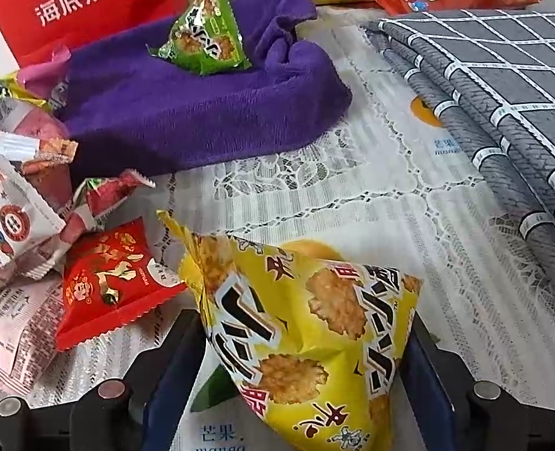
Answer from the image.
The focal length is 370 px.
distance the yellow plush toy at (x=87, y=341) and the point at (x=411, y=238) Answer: Can't see any yellow plush toy
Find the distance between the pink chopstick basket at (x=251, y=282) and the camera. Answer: Not in frame
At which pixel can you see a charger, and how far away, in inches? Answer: Not in this picture
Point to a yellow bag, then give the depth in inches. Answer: (x=310, y=342), 3.3 inches
